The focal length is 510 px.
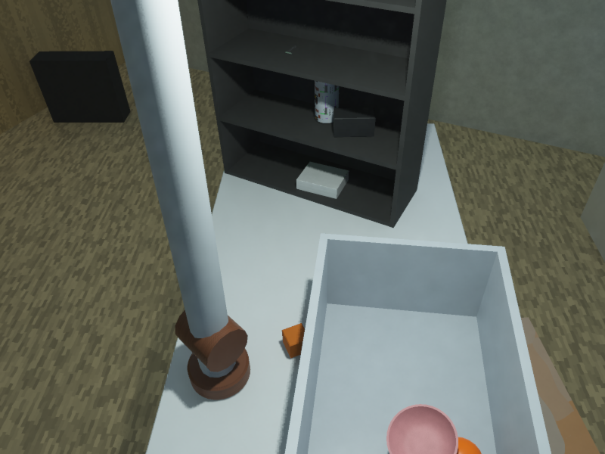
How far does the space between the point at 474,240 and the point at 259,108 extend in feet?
5.11

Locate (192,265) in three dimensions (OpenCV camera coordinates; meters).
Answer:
(-0.140, 0.049, 0.648)

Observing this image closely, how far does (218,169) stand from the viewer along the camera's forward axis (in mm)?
2899

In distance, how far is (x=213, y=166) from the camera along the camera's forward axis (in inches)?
115.07

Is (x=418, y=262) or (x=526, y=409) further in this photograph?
(x=418, y=262)

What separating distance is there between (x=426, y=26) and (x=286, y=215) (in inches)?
19.57

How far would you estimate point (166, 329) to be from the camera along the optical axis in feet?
6.81

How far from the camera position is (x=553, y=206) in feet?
8.46

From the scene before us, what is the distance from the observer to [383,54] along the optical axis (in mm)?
1046

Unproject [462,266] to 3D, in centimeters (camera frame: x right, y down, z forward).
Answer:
(26.7, 6.6, 84.9)

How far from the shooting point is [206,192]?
60.3cm

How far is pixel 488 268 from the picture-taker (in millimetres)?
845

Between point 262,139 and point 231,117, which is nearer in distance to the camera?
point 231,117

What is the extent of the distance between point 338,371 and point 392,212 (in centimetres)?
39.0

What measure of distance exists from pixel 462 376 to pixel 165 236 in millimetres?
1912

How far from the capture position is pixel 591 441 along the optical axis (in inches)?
29.76

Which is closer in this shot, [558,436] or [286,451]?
[286,451]
